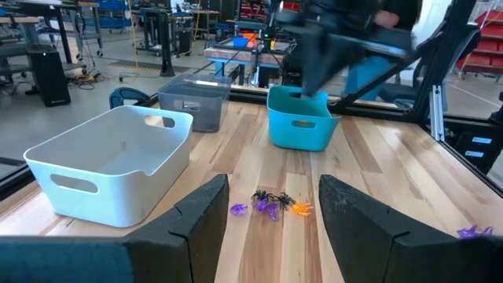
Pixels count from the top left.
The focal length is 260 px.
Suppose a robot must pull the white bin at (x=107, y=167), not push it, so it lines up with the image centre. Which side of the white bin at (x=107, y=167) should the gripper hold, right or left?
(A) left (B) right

B

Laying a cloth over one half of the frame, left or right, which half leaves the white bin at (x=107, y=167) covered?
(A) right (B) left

B

